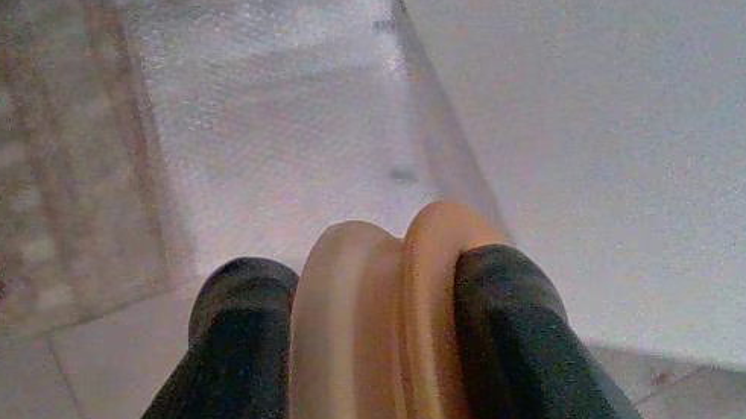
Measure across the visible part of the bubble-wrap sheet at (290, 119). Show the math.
Real size: about 28.0 cm
Edges: (157, 143), (413, 97)
Size in pixels = sqrt((413 - 157)^2 + (143 - 97)^2) = 260 px
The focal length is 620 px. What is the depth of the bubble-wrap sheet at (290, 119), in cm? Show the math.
Distance from the camera = focal length * real size / size in pixels = 620 * 28.0 / 260 = 66.8 cm
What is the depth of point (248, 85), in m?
0.657
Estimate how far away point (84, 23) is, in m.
0.648
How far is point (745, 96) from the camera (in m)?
0.321
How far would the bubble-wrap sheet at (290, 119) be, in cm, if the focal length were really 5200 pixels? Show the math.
Distance from the camera = focal length * real size / size in pixels = 5200 * 28.0 / 260 = 560.0 cm
